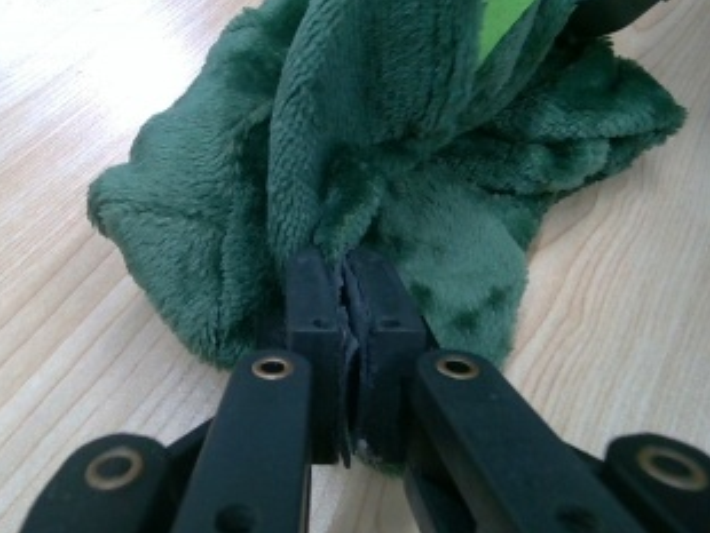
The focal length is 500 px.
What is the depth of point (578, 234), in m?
0.159
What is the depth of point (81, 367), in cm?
15.0
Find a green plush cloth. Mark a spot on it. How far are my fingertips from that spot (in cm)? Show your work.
Where the fingertips would meet: at (324, 294), depth ~ 11.4 cm
Green plush cloth: at (351, 136), depth ~ 10.9 cm
Ahead = object depth - fingertip depth = 10.9 - 11.4 = -0.5 cm
Right of the fingertips ~ 0.6 cm
Down from the fingertips ~ -3.5 cm
Distance = sqrt(ahead**2 + right**2 + down**2) = sqrt((-0.5)**2 + 0.6**2 + (-3.5)**2) = 3.6 cm
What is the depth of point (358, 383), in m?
0.083
